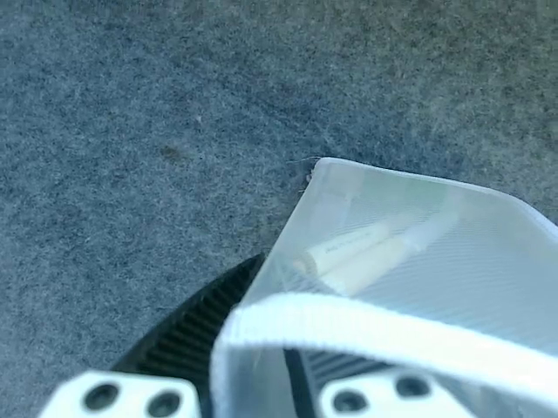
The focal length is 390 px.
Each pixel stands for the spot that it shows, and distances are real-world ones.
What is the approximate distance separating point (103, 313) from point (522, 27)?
0.298 metres

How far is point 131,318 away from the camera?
9.28 inches

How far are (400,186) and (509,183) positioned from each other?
0.064 metres

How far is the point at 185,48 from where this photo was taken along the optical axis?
0.751 ft

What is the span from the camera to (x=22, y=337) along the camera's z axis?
0.237 meters

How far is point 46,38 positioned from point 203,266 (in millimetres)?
161

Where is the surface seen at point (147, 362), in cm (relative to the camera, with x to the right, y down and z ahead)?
(-2.7, 3.1, 8.2)

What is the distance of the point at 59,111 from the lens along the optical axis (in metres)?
0.231

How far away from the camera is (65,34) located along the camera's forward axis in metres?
0.229

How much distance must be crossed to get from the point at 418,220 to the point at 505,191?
54 millimetres

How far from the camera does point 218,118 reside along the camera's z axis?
0.230 metres

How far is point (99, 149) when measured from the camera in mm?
232

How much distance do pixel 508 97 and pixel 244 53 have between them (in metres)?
0.156

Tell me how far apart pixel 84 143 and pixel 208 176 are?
76 mm

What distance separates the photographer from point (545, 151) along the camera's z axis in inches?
9.04

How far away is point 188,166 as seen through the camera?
0.232 metres

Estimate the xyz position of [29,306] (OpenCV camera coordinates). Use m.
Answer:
(-0.150, 0.055, 0.236)

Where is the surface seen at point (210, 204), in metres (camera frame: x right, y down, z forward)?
(-0.041, -0.006, 0.232)
